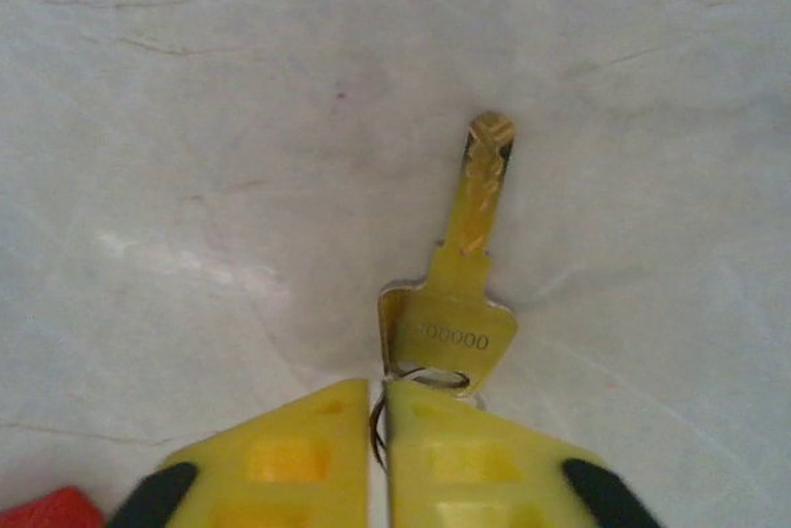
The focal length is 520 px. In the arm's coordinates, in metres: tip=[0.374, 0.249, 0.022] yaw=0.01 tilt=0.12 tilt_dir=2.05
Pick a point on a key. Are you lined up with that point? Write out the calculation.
Key: pixel (439, 322)
Where the gripper would land: (380, 381)
Gap right in the image ≈ 0.011 m
Gap up in the image ≈ 0.015 m
Image right, in the arm's axes = (cos(yaw), sin(yaw)) = (cos(0.01), sin(0.01)) = (1.000, 0.010)
Image up, in the arm's axes = (-sin(yaw), cos(yaw)) = (-0.010, 1.000)
Move = gap right · image right + gap up · image up = 0.011 · (1.000, 0.010) + 0.015 · (-0.010, 1.000) = (0.011, 0.015) m
Target = tip + move = (0.374, 0.249) + (0.011, 0.015) = (0.385, 0.264) m
Distance to move = √(0.011² + 0.015²) = 0.019 m
Lined up (within 0.02 m)? 0.019 < 0.02, so yes
